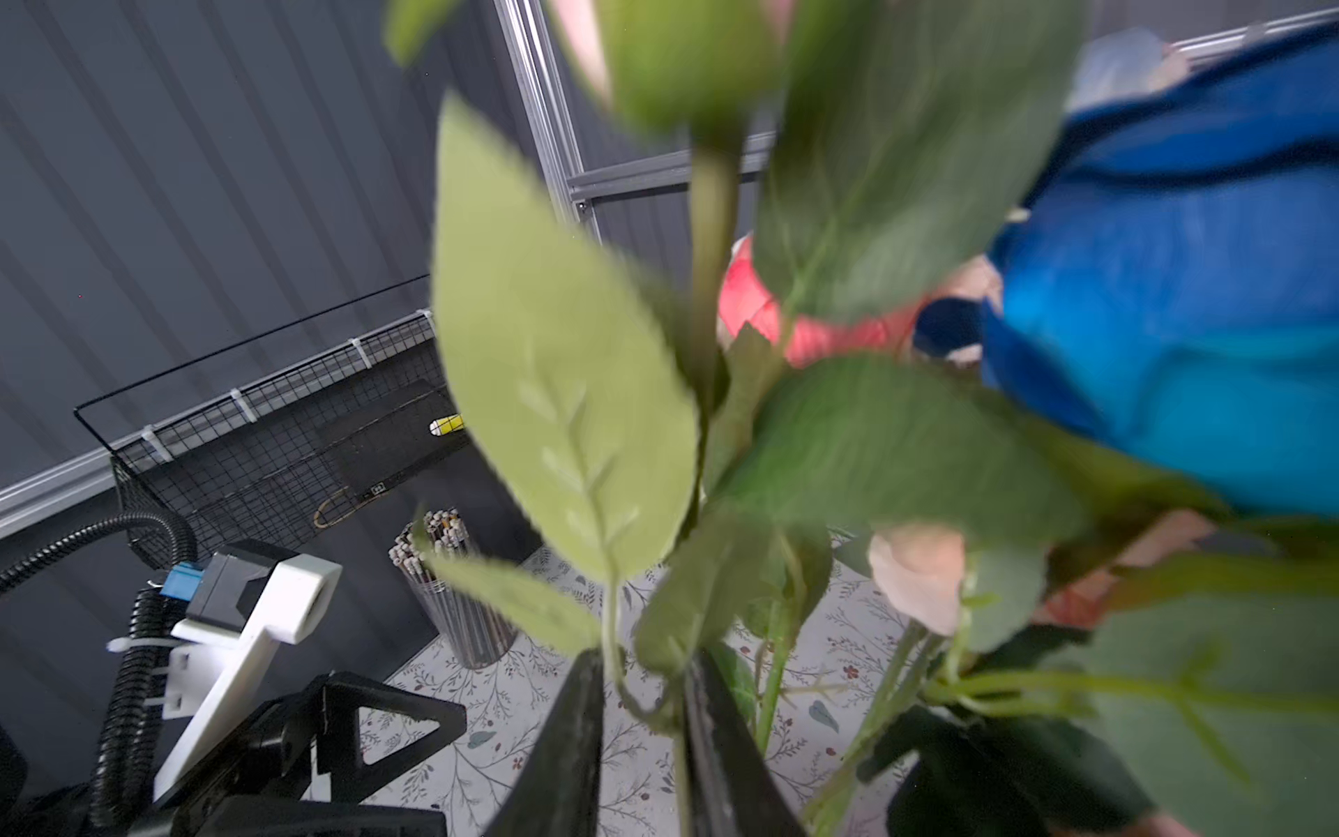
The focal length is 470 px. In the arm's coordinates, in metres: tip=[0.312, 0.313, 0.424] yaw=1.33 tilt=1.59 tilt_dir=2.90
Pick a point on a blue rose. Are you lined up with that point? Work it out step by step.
Blue rose: pixel (1164, 333)
Spot straight below the gripper: (651, 678)
Gap right in the image ≈ 0.072 m
Gap up in the image ≈ -0.012 m (as if seen from straight overhead; perspective puts the point's pixel above the landing spot)
Image right, in the arm's axes = (cos(yaw), sin(yaw)) = (cos(1.33), sin(1.33)) = (0.238, 0.971)
Image up, in the arm's axes = (-sin(yaw), cos(yaw)) = (-0.971, 0.238)
Move = gap right · image right + gap up · image up = 0.072 · (0.238, 0.971) + (-0.012) · (-0.971, 0.238) = (0.029, 0.067) m
New position = tip + move = (0.312, 0.313) + (0.029, 0.067) = (0.341, 0.380) m
Distance to move = √(0.029² + 0.067²) = 0.073 m
Lined up (within 0.02 m)? 0.073 ≥ 0.02, so no
